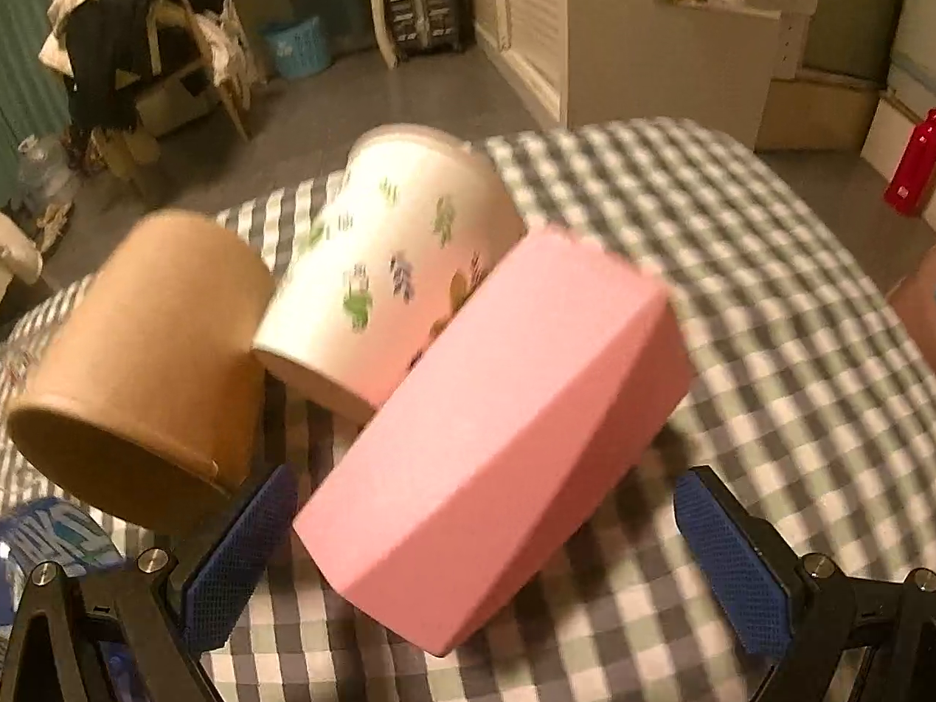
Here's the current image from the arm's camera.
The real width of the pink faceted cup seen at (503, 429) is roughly 2.1 inches.
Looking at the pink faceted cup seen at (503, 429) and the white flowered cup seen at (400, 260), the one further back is the white flowered cup.
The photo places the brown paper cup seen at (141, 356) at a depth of 3.6 inches.
